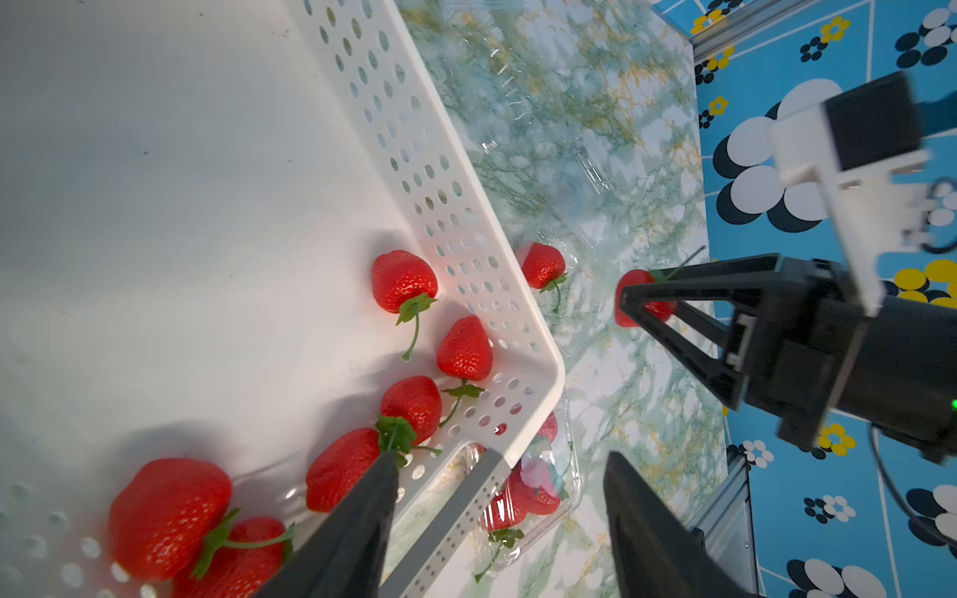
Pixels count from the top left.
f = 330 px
<question>Can you confirm the basket at pixel <413, 155> lies to the right of the end effector?</question>
<answer>no</answer>
<question>How far past the fingertips, in the pointing direction, is the basket at pixel <413, 155>? Use a full sentence.</question>
<answer>Measured along the approach axis, the fingertips are short of the basket at pixel <413, 155> by 150 millimetres.</answer>
<question>What vertical correction in the tool frame aligns the tool tip with the basket at pixel <413, 155>? Use a full sentence.</question>
<answer>Seen from the wrist camera, the basket at pixel <413, 155> sits off the gripper axis vertically, at 61 millimetres up.</answer>
